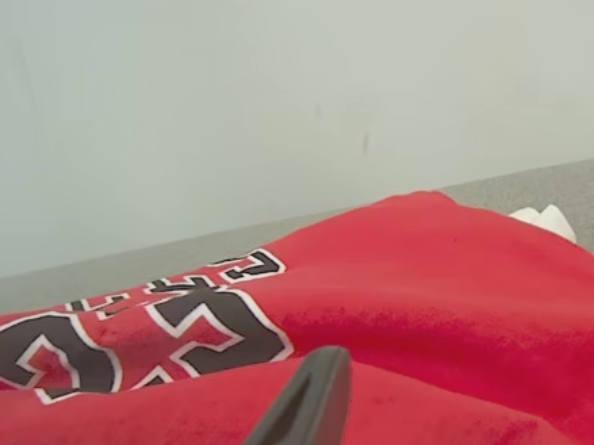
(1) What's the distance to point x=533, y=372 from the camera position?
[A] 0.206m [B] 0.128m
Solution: A
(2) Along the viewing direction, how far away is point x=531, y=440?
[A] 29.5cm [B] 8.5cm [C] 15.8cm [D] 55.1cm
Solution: C
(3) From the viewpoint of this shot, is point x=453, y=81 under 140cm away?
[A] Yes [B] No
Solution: A
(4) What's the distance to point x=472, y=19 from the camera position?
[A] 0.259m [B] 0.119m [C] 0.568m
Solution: C
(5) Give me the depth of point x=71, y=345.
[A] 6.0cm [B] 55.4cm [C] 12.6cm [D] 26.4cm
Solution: D
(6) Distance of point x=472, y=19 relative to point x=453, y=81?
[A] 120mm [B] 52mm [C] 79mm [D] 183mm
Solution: B
